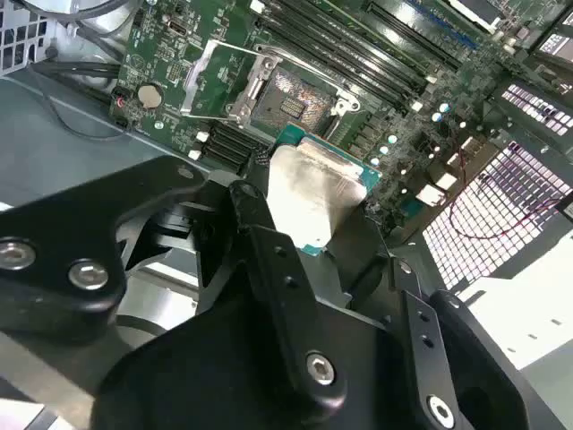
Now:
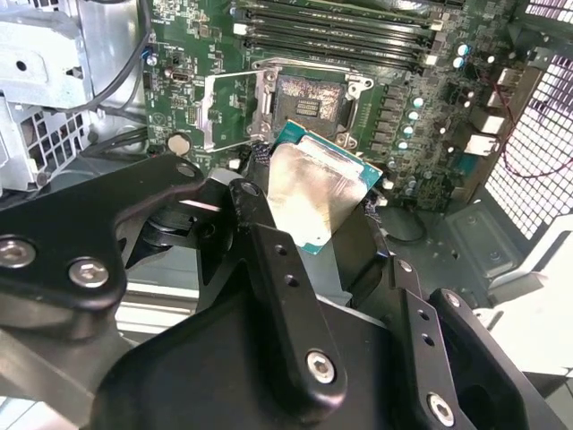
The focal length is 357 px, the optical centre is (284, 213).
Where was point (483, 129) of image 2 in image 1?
[438, 182]
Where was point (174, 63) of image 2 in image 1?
[175, 11]
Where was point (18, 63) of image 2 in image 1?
out of view
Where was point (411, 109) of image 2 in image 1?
[383, 143]
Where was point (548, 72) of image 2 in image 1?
[503, 152]
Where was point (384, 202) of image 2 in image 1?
hidden
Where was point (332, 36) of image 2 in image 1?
[339, 49]
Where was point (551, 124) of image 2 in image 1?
[494, 197]
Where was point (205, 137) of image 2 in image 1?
[185, 101]
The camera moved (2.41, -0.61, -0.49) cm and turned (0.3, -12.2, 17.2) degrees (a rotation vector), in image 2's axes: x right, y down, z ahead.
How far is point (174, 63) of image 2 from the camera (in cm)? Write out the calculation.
In image 1: (175, 11)
Lens distortion: small
Without the rotation = (175, 11) rotated by (-0.3, 12.2, -17.2) degrees = (203, 52)
Shift in x = 203 - 174 = 29 px
Pixels from centre = 203 - 284 = -81 px
Depth = (focal length · move right - pixels from centre · move ahead) / shift = (357 · 2.41 - (-81) · (-0.49)) / 29 = (860.37 - 39.69) / 29 = 820.68 / 29 = 28.3 cm
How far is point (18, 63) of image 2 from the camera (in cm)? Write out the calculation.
In image 1: out of view, so can't triangulate
Depth ≈ 21.7 cm
